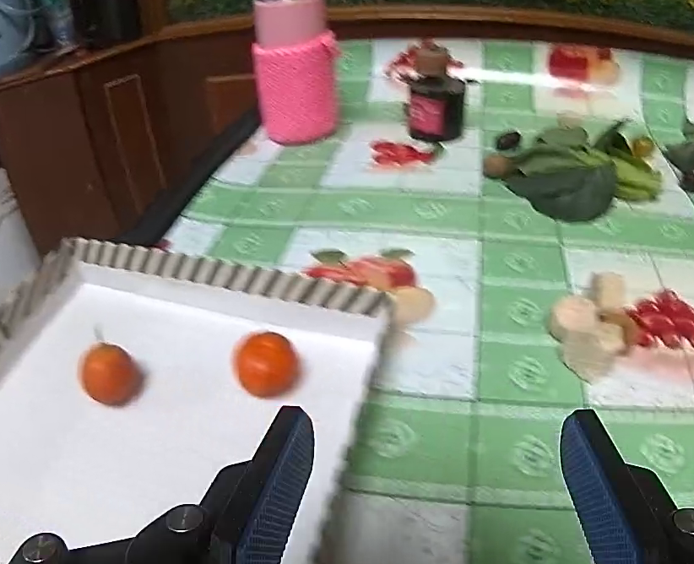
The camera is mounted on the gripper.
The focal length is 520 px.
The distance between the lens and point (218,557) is 0.072 m.
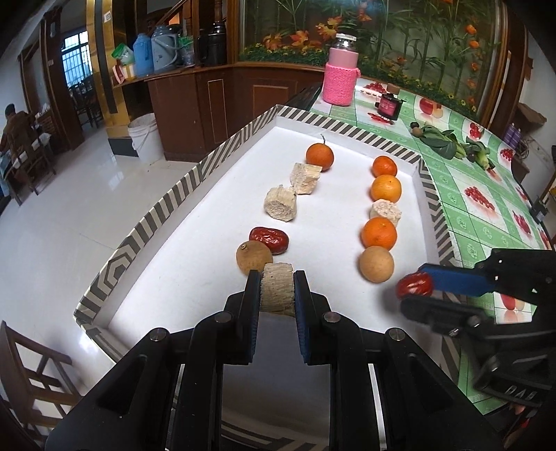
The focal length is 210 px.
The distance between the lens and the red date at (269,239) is 0.149 m.
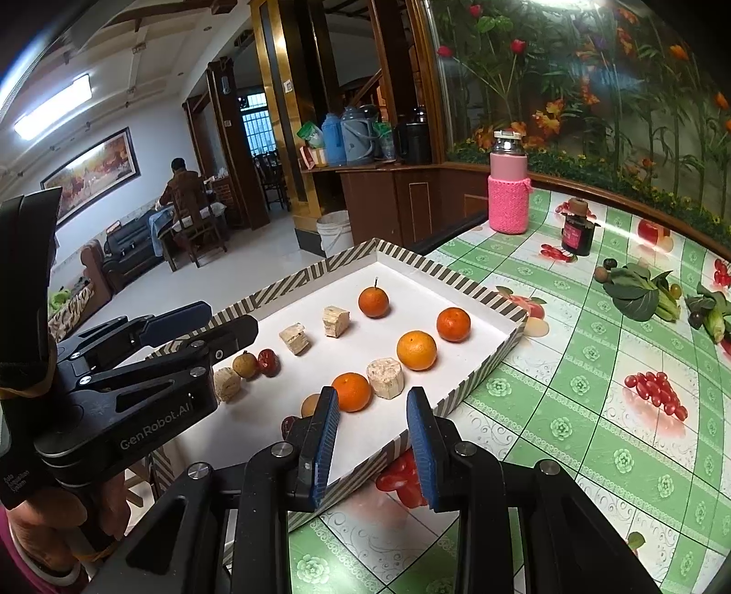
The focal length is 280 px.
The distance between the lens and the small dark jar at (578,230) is 0.345 m.
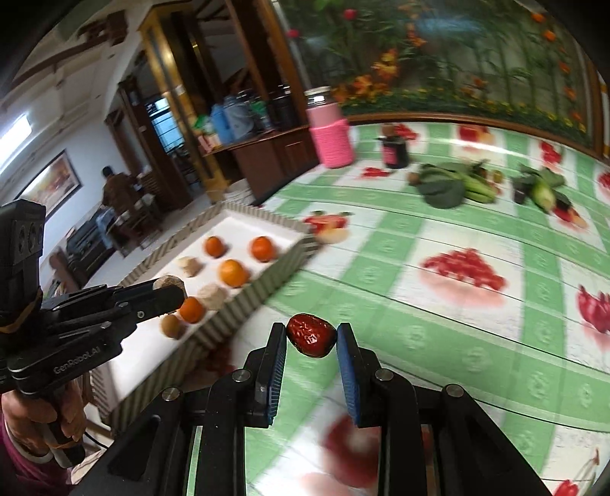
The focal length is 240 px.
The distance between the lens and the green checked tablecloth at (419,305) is 0.194 m.
